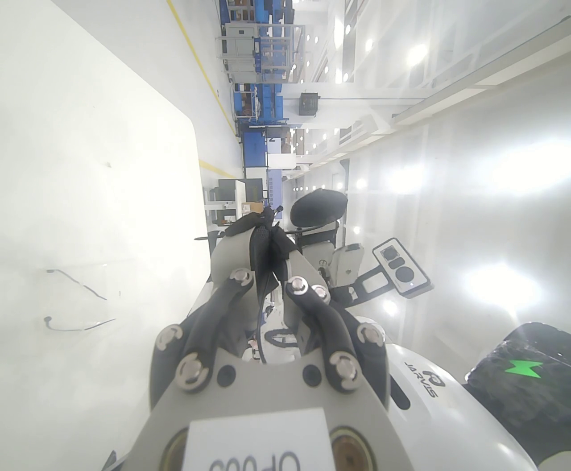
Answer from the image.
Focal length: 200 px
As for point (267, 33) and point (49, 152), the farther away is point (267, 33).
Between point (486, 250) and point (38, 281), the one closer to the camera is point (38, 281).
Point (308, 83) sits 17 feet from the camera.
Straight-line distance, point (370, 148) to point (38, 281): 22 feet.
